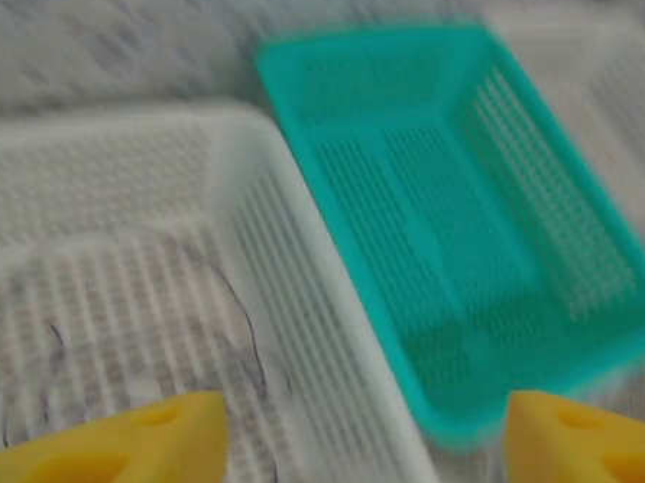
What depth does the camera see the point at (263, 480) at? Give it in centimetres. No need to be exact. Just the number.

40

What is the direct line distance between the point at (644, 54) and the point at (114, 409)? Give it in centimetres. No need to be exact. Just the number.

70

How long would a straight line from the point at (263, 480) to the point at (3, 433) be? Give it in centimetres. No need to be exact. Just the number.

17

How far from the camera would you say the point at (644, 54) is? Give it in centimetres. No need to be exact. Just the number.

67

